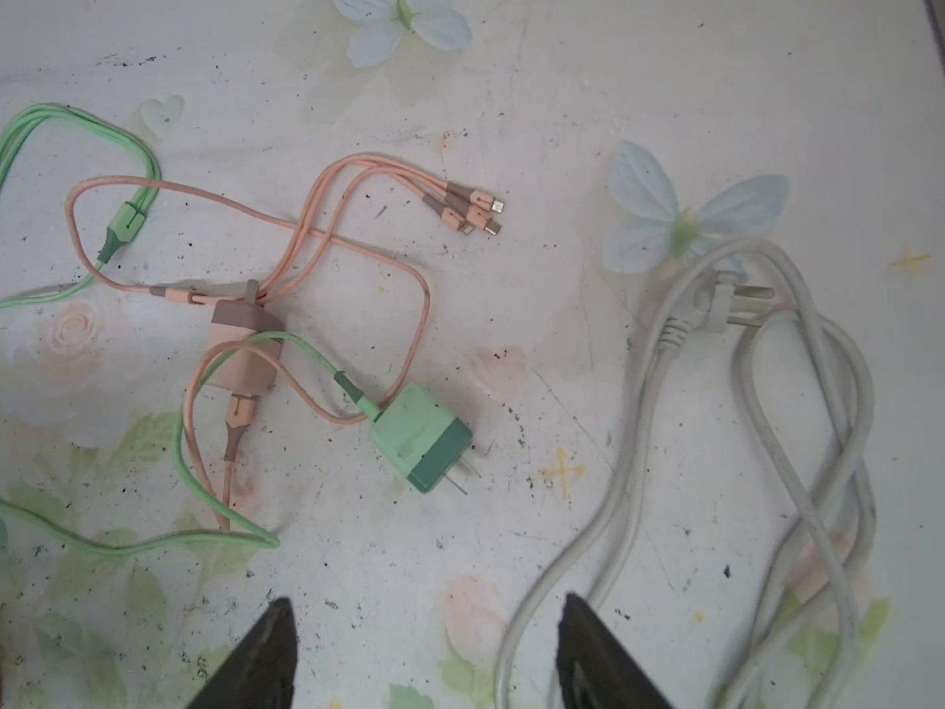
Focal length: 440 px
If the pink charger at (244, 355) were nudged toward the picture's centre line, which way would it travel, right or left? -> Right.
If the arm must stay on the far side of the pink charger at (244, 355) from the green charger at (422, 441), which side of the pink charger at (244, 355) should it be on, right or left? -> Left.
